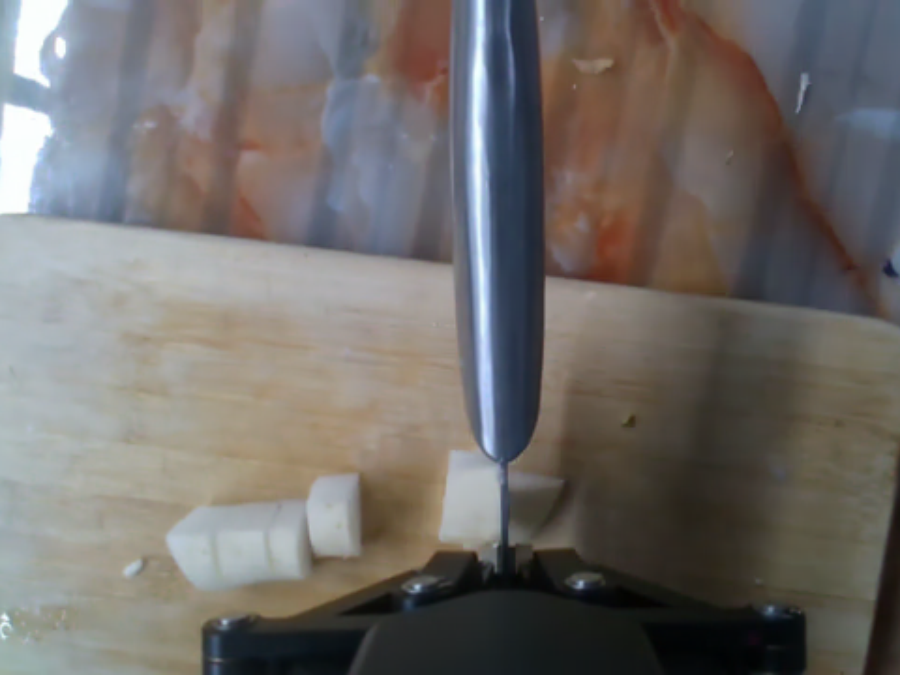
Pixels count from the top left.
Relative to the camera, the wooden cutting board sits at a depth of 0.304 m.
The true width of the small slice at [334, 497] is 0.016 m.
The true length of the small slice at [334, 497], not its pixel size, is 0.026 m.
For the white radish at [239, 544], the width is 0.027 m.
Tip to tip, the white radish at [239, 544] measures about 0.045 m.
